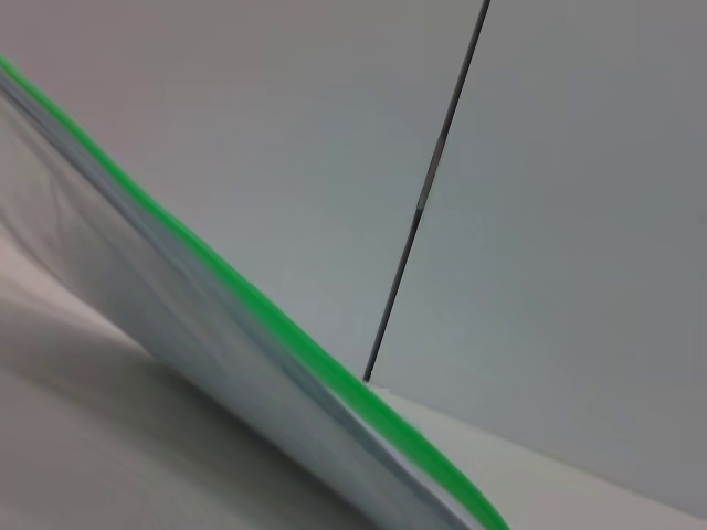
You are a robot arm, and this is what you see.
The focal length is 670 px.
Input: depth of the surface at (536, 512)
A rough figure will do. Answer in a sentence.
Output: From the viewpoint of this photo, the surface at (536, 512) is 14 in away.
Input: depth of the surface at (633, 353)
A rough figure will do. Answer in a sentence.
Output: From the viewpoint of this photo, the surface at (633, 353) is 16 in away.
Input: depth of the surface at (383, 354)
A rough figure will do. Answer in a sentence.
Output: From the viewpoint of this photo, the surface at (383, 354) is 18 in away.
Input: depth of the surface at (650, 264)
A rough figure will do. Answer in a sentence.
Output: From the viewpoint of this photo, the surface at (650, 264) is 16 in away.
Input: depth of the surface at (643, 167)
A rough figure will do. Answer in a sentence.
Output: From the viewpoint of this photo, the surface at (643, 167) is 15 in away.
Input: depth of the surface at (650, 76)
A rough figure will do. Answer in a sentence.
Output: From the viewpoint of this photo, the surface at (650, 76) is 15 in away.
